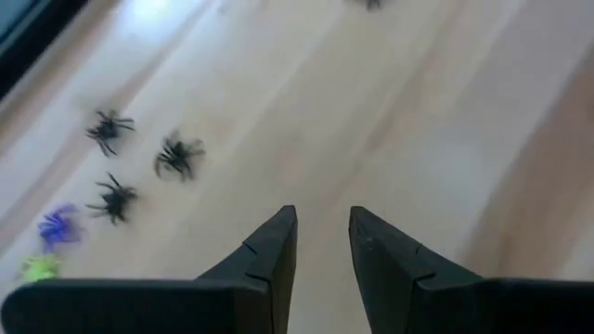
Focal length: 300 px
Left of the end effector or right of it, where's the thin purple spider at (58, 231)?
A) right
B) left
B
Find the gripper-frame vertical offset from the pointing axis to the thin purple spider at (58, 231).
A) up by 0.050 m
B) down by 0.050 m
B
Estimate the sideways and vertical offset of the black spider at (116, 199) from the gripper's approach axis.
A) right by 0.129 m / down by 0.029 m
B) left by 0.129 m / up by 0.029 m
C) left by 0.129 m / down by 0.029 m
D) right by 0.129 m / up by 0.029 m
C
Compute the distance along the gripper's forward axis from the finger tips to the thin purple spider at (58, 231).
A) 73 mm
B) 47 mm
A
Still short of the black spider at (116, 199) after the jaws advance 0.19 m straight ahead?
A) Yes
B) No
B
